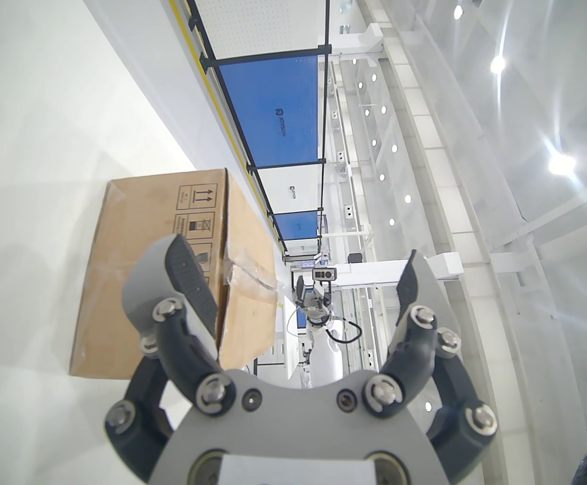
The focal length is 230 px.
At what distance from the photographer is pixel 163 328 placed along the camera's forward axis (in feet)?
0.244

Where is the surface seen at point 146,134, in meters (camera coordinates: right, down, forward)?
(-0.244, -0.178, 0.367)

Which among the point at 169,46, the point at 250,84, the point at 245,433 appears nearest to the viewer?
the point at 245,433

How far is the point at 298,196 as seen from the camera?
13.205 feet

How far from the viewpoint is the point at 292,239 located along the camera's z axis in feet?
18.337

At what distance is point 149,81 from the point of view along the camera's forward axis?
1.298 metres

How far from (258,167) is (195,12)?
184.3cm

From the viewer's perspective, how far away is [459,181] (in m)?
5.007

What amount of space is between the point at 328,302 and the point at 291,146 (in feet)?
9.174

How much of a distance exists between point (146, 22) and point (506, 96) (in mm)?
5505

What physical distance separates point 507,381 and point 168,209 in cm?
612.0

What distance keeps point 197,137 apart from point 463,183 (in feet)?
18.451

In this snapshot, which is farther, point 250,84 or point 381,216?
point 381,216

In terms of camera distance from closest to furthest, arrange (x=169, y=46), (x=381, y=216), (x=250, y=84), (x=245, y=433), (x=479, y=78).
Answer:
1. (x=245, y=433)
2. (x=169, y=46)
3. (x=250, y=84)
4. (x=479, y=78)
5. (x=381, y=216)

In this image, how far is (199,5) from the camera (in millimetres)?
1622

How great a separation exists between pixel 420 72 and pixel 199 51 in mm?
6346

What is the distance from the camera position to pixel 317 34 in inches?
71.24

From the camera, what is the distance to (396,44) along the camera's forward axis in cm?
605.5

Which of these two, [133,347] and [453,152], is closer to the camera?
[133,347]

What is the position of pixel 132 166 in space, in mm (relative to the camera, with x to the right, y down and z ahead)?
(-244, -114, 338)

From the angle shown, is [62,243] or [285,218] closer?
[62,243]

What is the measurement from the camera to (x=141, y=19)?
47.46 inches

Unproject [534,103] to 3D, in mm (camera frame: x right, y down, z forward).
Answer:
(3982, -2301, 3187)
